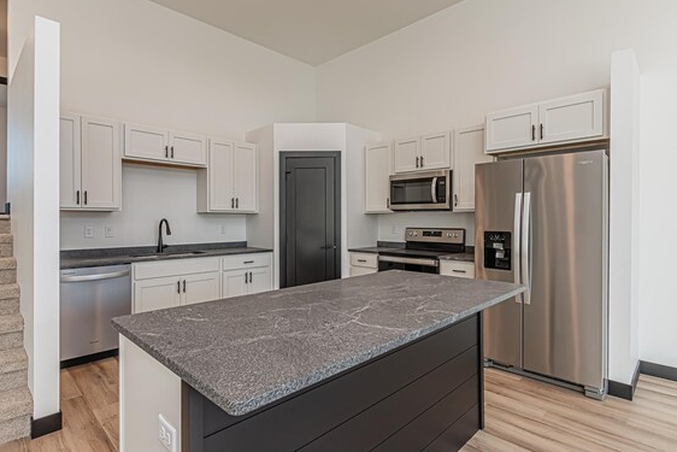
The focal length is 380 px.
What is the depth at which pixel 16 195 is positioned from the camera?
9.56ft

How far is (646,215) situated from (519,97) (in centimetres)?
154

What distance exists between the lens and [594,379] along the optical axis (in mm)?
2730

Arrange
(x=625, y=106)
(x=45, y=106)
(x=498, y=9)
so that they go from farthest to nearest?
1. (x=498, y=9)
2. (x=625, y=106)
3. (x=45, y=106)

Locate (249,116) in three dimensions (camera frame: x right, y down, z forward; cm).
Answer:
(-121, -149, 513)

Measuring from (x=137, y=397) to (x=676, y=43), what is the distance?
4.19 metres

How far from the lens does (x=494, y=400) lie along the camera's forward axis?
2.71m

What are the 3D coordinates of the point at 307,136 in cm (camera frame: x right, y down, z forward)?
(-37, -108, 458)

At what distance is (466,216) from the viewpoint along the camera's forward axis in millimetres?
4165

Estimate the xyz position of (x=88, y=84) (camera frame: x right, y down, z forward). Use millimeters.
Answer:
(-2494, -1406, 3737)

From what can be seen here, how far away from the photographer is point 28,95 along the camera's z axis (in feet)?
7.76

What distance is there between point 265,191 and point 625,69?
3.58 m

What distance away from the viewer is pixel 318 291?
199 cm

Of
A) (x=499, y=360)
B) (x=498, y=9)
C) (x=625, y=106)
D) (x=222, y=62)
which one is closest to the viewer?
(x=625, y=106)

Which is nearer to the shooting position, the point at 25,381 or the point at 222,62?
the point at 25,381

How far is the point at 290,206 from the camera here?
454 cm

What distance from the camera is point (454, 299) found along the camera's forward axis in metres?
1.78

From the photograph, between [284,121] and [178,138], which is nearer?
[178,138]

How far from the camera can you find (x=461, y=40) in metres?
4.24

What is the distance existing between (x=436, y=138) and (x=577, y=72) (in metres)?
1.34

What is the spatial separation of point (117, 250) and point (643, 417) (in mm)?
4587

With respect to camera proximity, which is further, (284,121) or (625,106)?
(284,121)

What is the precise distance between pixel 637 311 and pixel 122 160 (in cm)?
483
